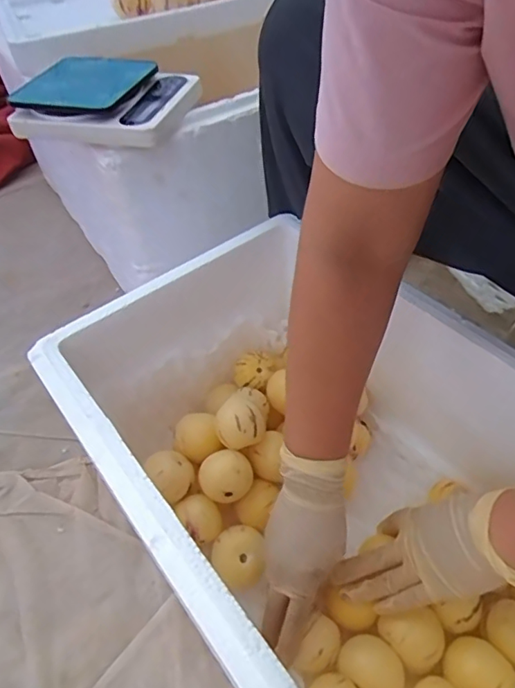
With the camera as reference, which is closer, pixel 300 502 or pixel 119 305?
pixel 300 502

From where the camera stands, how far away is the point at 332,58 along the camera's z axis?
0.278m

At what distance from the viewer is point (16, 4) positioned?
0.839m

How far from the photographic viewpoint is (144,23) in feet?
2.230

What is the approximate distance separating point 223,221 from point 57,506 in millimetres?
382

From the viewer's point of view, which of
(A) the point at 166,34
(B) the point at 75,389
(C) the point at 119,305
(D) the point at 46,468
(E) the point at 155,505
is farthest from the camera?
(A) the point at 166,34

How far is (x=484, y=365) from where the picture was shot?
0.409 metres

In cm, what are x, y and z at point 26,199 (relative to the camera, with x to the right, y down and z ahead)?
(-48.3, -30.2, 108.9)

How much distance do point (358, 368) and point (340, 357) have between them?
2.0 centimetres

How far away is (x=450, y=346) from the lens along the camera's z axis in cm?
42.7

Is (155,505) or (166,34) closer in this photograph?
(155,505)

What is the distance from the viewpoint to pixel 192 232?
0.621m

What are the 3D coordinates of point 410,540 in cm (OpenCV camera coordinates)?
(12.1, 15.5, 41.3)

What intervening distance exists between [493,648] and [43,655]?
1.301 feet

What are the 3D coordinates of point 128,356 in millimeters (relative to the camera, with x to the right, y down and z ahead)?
(-123, 12, 495)

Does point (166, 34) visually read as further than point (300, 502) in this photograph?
Yes

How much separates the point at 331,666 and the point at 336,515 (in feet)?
0.389

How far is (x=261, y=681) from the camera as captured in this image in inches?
10.51

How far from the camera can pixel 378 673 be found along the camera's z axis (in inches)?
16.04

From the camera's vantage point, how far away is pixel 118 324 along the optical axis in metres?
0.470

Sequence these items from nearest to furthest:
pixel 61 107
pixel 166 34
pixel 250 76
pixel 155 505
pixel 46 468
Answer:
pixel 155 505 → pixel 61 107 → pixel 46 468 → pixel 166 34 → pixel 250 76

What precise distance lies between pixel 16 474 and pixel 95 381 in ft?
0.771

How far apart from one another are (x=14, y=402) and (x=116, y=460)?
417mm
